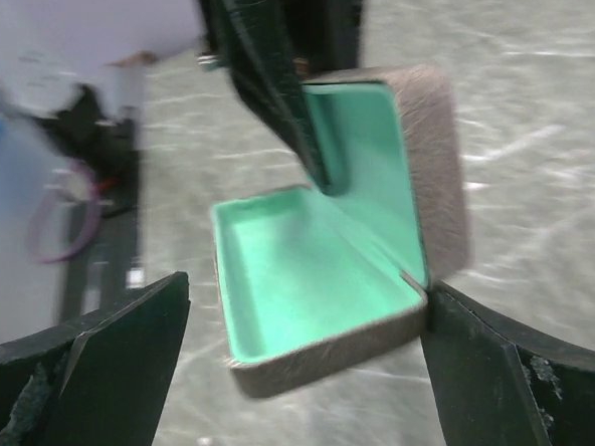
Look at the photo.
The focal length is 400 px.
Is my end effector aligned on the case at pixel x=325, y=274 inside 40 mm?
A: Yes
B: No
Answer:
A
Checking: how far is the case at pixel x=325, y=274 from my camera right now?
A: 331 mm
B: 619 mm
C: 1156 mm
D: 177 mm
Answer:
D
